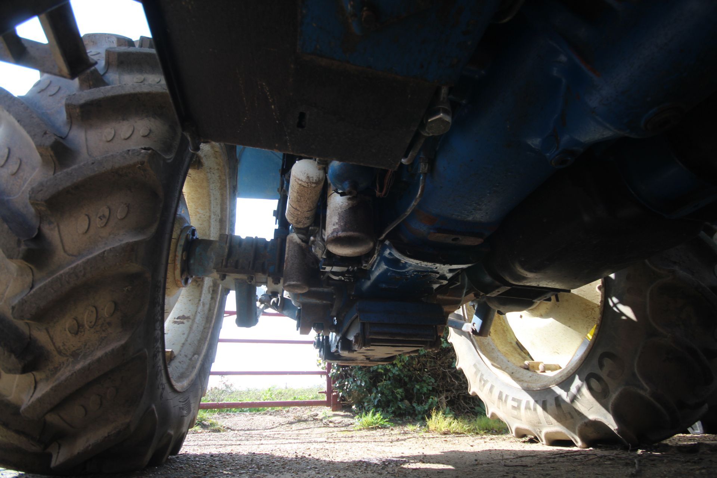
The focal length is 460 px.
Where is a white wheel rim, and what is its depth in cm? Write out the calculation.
Pixel: (198, 292)
Edges: (179, 390), (211, 143)
Size in pixels = √((211 − 179)² + (390 − 143)²) = 249 px
Actual size ≈ 93.8 cm
Depth = focal length × actual size ÷ size in pixels = 460 × 93.8 ÷ 249 = 173.3 cm
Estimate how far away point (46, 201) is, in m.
1.012
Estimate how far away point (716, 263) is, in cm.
130.2
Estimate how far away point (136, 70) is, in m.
1.208
